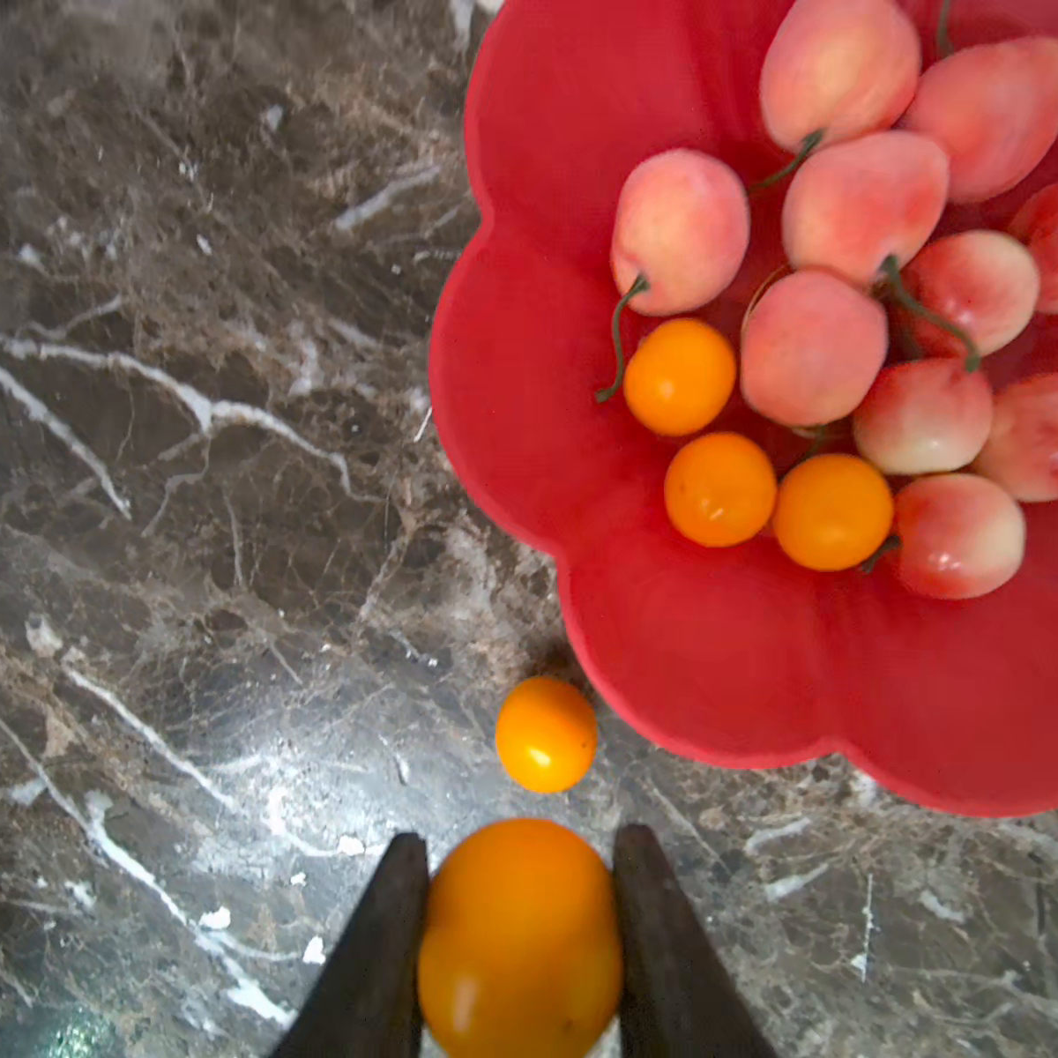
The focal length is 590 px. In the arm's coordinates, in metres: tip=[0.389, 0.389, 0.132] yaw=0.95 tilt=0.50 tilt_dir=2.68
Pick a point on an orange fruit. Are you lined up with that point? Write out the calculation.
Orange fruit: pixel (517, 935)
Spot straight below the gripper: (524, 864)
Gap right in the picture ≈ 0.000 m
Gap up in the picture ≈ 0.000 m
Picture right, in the arm's axes = (cos(yaw), sin(yaw)) = (cos(0.95), sin(0.95)) = (0.582, 0.813)
Picture up, in the arm's axes = (-sin(yaw), cos(yaw)) = (-0.813, 0.582)
Move = gap right * picture right + gap up * picture up = 0.000 * (0.582, 0.813) + 0.000 * (-0.813, 0.582) = (0.000, 0.000) m
Goal = tip + move = (0.389, 0.389) + (0.000, 0.000) = (0.389, 0.389) m
Length of the move = sqrt(0.000^2 + 0.000^2) = 0.000 m
Lined up (within 0.02 m)? 0.000 < 0.02, so yes
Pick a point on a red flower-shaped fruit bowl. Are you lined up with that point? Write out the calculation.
Red flower-shaped fruit bowl: pixel (732, 659)
Spot straight below the gripper: (524, 864)
Gap right in the picture ≈ 0.054 m
Gap up in the picture ≈ 0.017 m
Picture right, in the arm's axes = (cos(yaw), sin(yaw)) = (cos(0.95), sin(0.95)) = (0.582, 0.813)
Picture up, in the arm's axes = (-sin(yaw), cos(yaw)) = (-0.813, 0.582)
Move = gap right * picture right + gap up * picture up = 0.054 * (0.582, 0.813) + 0.017 * (-0.813, 0.582) = (0.018, 0.054) m
Goal = tip + move = (0.389, 0.389) + (0.018, 0.054) = (0.407, 0.443) m
Length of the move = sqrt(0.018^2 + 0.054^2) = 0.057 m
Lined up (within 0.02 m)? 0.057 >= 0.02, so no
